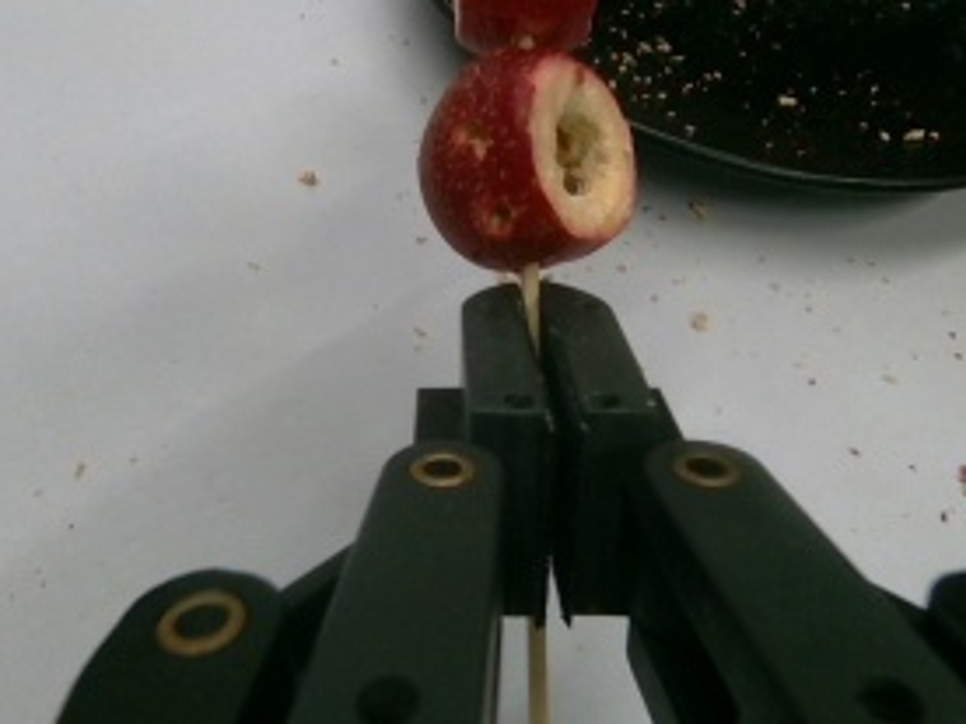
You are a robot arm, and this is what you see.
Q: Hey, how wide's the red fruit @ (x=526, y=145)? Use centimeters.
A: Approx. 2.4 cm.
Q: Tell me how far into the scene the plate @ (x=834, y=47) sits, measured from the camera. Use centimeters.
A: Approx. 23.2 cm.
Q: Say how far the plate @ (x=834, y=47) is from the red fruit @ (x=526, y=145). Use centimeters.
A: Approx. 20.0 cm.
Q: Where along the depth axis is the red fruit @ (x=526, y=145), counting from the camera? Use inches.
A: Approx. 3.0 in.
